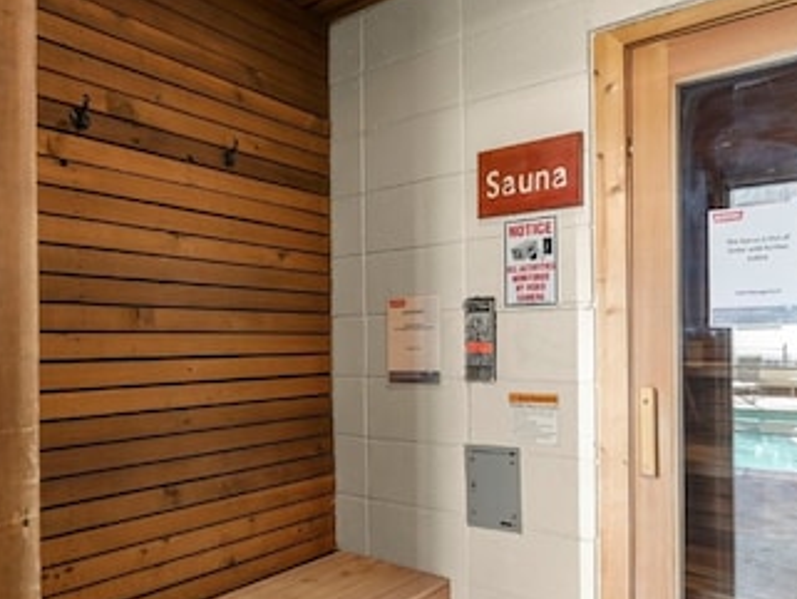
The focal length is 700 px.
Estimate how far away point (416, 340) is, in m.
2.431
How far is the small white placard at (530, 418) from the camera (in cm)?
216.6
